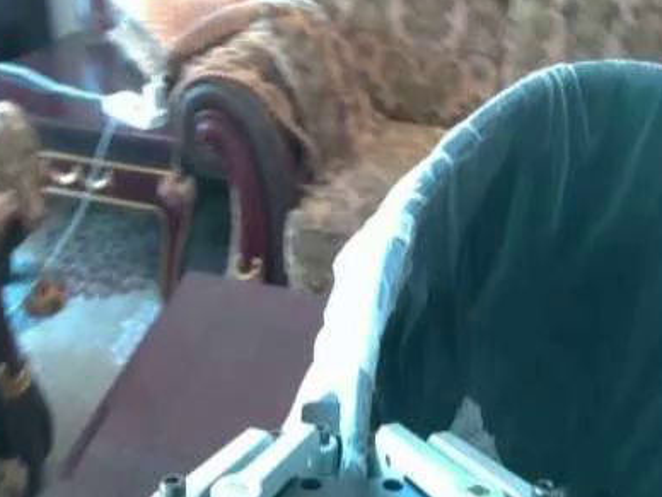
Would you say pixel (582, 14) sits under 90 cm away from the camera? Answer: no
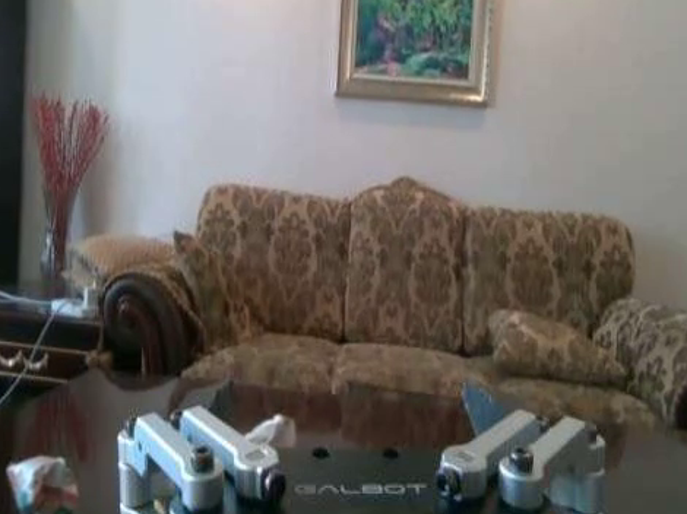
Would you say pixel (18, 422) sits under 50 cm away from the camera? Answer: no
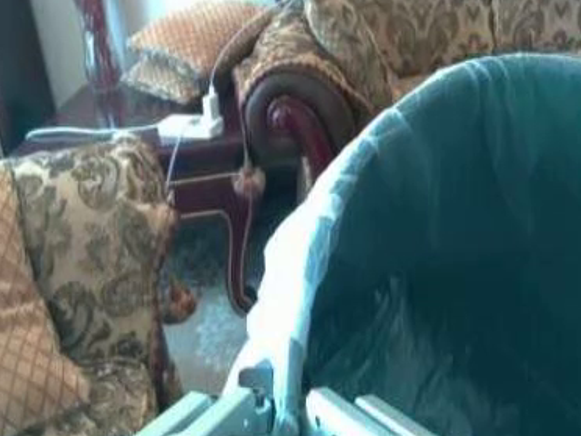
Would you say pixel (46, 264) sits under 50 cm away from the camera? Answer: no
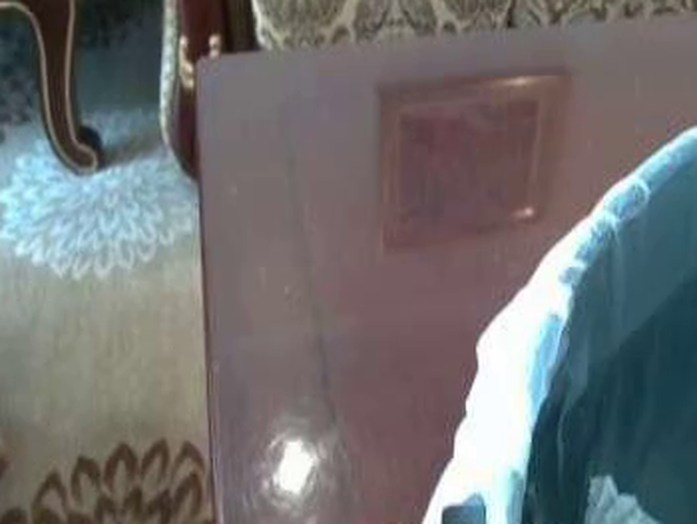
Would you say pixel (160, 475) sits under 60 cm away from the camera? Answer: no
